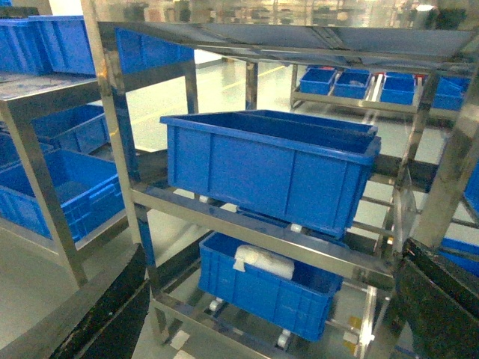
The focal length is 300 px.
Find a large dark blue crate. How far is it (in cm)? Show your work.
Location: (296, 304)
Opposite edges: (201, 262), (328, 310)
Size in the image = √((328 - 201)² + (310 - 262)²) = 136 px
Actual size ≈ 40.5 cm
Depth = focal length · actual size / size in the image = 300 · 40.5 / 136 = 89.3 cm
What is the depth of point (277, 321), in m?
0.89
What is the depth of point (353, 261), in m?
0.55
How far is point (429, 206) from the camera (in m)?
0.43
